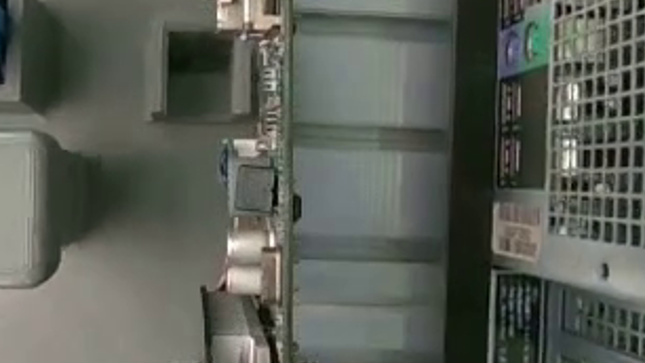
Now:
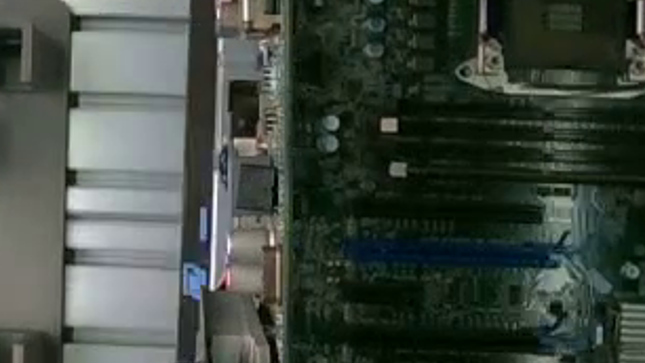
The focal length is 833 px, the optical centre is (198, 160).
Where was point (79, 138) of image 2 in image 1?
hidden
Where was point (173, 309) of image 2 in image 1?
out of view
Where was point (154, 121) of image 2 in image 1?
[391, 165]
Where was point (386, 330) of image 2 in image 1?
out of view
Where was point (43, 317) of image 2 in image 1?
out of view
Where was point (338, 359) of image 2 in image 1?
out of view
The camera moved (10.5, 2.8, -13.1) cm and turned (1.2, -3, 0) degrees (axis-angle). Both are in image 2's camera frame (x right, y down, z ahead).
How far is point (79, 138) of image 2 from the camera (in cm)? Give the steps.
Match in image 1: hidden, so can't triangulate
Depth ≈ 42.3 cm
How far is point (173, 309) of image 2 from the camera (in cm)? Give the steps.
Match in image 1: out of view, so can't triangulate
Depth ≈ 41.6 cm
